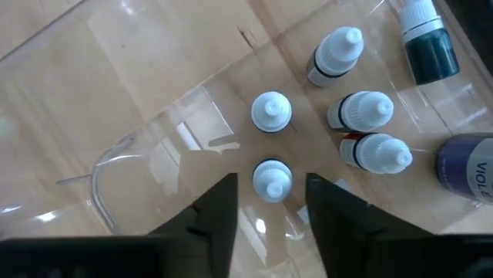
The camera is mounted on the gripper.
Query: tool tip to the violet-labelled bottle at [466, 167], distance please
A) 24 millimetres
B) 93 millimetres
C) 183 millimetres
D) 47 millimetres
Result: B) 93 millimetres
